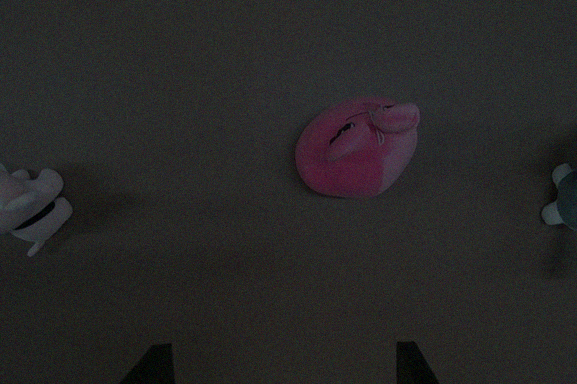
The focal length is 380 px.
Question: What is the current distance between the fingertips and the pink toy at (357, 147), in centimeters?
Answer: 35.4 centimeters

